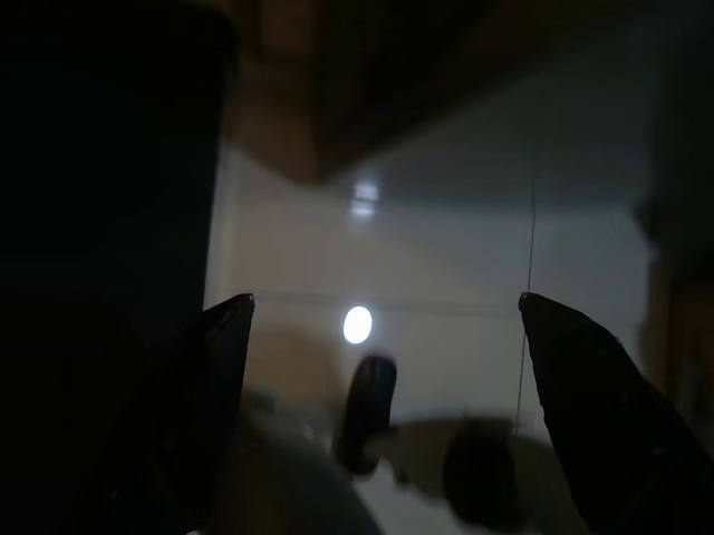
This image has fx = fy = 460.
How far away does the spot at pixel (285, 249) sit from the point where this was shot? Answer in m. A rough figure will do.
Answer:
approximately 0.67 m
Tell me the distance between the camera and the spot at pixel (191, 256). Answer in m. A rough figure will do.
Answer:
approximately 0.62 m
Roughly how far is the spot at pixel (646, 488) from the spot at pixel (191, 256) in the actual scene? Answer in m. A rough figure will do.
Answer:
approximately 0.62 m
